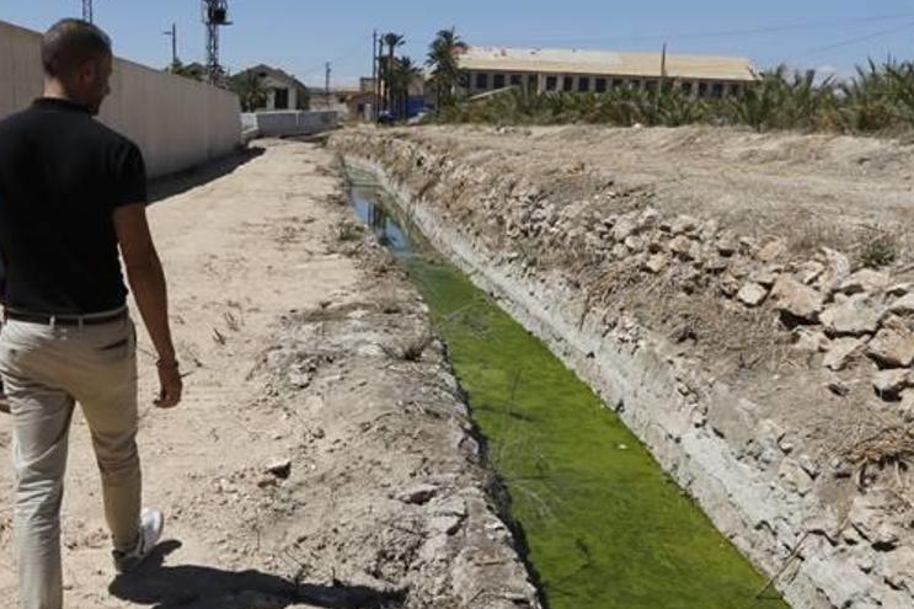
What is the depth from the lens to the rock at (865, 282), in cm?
615.6
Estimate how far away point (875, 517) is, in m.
4.715
